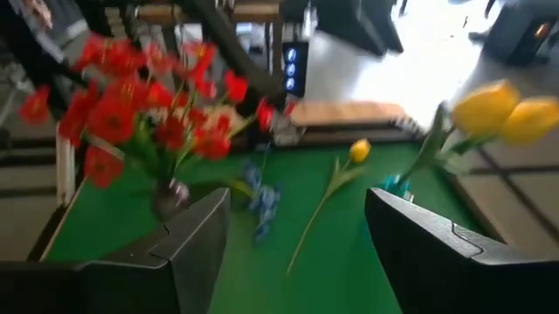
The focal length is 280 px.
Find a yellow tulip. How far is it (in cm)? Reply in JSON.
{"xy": [360, 149], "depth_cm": 58.6}
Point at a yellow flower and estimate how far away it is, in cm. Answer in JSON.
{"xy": [484, 109], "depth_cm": 21.9}
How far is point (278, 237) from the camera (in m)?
0.473
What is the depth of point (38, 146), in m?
0.616
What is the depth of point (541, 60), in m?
2.830
